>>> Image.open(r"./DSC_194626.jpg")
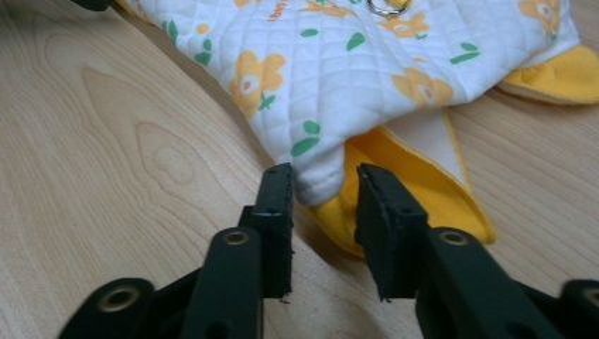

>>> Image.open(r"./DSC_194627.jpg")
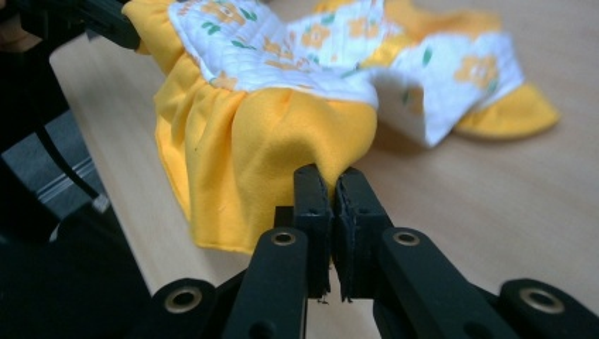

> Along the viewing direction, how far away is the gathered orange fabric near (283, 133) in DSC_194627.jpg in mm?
102 millimeters
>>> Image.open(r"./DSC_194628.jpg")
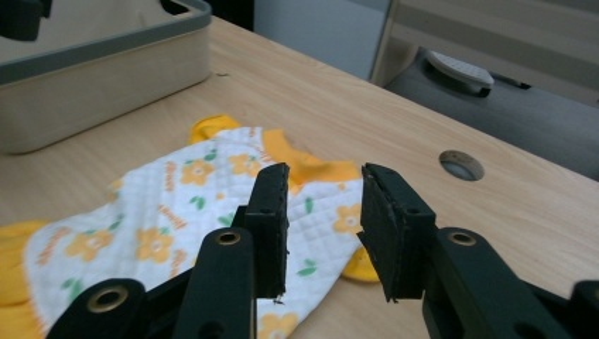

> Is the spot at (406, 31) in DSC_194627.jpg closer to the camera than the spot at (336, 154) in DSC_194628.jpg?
yes
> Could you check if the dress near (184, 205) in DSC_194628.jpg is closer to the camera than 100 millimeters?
no
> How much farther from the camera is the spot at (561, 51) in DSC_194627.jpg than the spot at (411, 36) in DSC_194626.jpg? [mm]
75 millimeters
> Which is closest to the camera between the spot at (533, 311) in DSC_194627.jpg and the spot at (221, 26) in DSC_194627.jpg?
the spot at (533, 311) in DSC_194627.jpg
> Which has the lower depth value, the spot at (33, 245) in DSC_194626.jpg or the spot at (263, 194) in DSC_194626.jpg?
the spot at (263, 194) in DSC_194626.jpg
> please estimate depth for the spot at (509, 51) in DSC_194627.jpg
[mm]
209 millimeters
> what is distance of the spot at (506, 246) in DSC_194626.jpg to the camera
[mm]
117 millimeters
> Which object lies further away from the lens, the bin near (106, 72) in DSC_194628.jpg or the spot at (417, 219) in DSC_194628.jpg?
the bin near (106, 72) in DSC_194628.jpg
